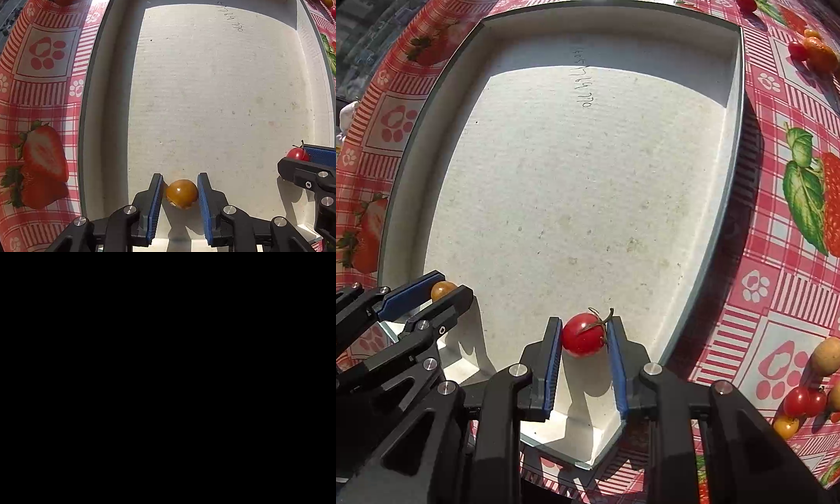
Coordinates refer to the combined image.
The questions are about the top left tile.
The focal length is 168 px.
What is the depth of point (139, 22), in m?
0.136
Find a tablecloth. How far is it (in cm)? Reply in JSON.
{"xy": [43, 80], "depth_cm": 12.3}
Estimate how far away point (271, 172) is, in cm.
12.8
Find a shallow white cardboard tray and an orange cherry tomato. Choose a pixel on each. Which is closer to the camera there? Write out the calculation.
Shallow white cardboard tray: pixel (114, 64), depth ≈ 13.1 cm
Orange cherry tomato: pixel (182, 193), depth ≈ 11.0 cm
Compare the depths: 11.0 < 13.1
Answer: orange cherry tomato
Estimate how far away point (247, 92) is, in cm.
13.1
